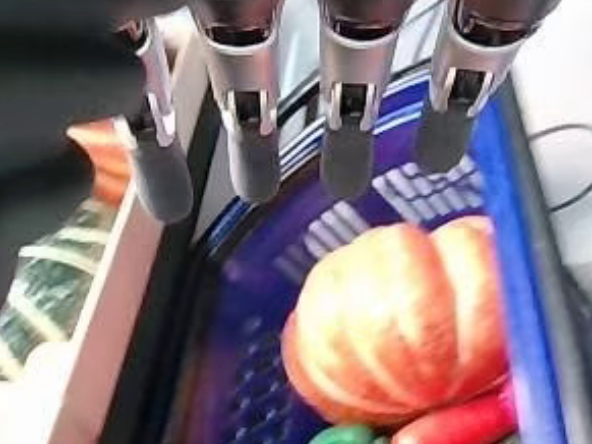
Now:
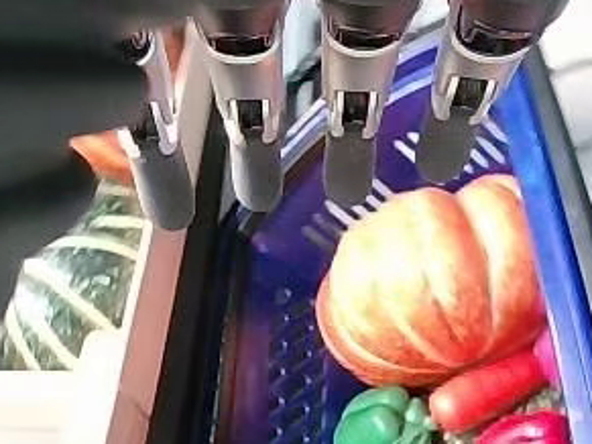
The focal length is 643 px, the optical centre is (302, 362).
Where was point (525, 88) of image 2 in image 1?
[498, 123]
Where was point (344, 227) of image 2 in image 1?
[316, 259]
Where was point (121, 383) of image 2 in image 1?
[65, 399]
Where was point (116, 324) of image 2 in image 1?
[68, 338]
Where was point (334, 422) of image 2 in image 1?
out of view
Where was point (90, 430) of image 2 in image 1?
out of view
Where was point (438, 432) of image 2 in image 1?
out of view
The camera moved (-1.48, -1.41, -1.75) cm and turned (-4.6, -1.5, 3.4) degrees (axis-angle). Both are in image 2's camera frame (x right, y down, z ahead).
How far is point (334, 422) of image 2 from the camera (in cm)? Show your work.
In image 1: out of view, so can't triangulate
Depth by eye ≈ 55.4 cm
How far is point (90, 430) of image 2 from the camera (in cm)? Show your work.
In image 1: out of view, so can't triangulate
Depth by eye ≈ 39.5 cm
